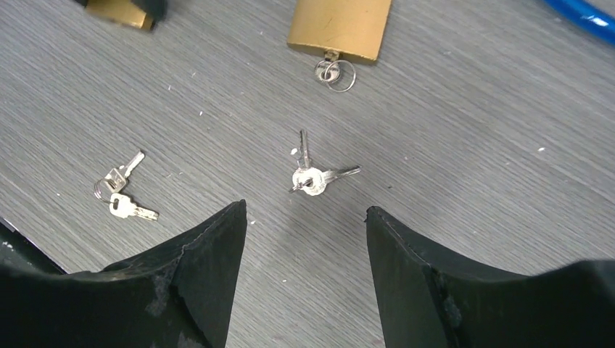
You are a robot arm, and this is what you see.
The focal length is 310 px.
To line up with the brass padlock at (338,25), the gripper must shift right.
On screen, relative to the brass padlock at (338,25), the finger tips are lower.
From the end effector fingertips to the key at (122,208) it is 17.7 cm.
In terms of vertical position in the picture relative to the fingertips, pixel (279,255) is further down.
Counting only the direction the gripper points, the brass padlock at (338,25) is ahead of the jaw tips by 13.7 cm.
